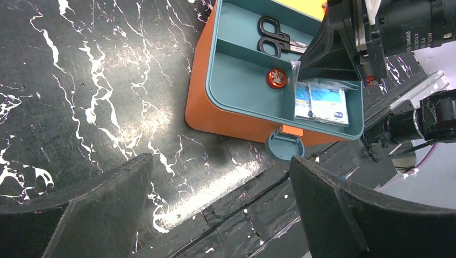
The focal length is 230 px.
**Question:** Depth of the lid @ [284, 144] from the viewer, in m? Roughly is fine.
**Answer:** approx. 0.27 m

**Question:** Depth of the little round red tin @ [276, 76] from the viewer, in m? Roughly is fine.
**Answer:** approx. 0.29 m

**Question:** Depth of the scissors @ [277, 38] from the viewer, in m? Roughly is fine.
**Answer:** approx. 0.30 m

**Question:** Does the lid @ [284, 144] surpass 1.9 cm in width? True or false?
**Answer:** true

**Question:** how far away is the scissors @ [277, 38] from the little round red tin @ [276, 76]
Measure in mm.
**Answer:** approx. 57 mm

